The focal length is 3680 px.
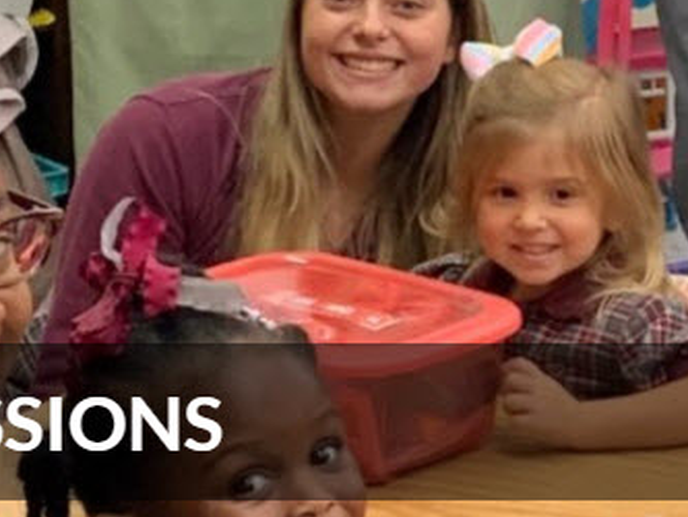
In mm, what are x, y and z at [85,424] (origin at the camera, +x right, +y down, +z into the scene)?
(-144, 94, 2122)

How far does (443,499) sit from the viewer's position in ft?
8.65

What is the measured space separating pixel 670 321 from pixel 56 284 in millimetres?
564

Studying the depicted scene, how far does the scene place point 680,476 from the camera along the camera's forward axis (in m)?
2.70

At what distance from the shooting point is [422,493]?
8.70 ft

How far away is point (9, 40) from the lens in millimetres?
5003

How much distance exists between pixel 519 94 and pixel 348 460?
1183mm

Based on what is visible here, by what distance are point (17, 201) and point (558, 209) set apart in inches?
52.8

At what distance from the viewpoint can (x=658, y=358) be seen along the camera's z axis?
9.78 ft

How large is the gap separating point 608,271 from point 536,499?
1.93 feet

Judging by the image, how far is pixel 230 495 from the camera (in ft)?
6.68

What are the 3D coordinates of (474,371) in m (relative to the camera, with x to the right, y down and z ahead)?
(0.10, 0.08, 2.75)

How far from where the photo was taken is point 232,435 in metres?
2.05

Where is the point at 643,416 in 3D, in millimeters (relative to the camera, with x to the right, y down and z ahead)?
(227, 121, 2802)

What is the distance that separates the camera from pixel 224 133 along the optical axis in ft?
11.4

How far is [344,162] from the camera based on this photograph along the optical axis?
3487 mm
